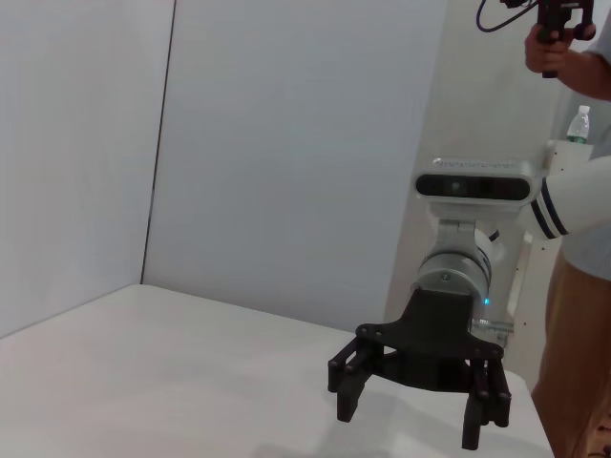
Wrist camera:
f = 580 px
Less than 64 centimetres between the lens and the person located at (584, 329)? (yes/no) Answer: no
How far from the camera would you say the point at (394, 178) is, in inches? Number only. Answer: 33.6
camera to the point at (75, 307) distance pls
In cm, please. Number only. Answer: 75.2
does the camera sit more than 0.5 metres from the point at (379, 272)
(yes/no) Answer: yes
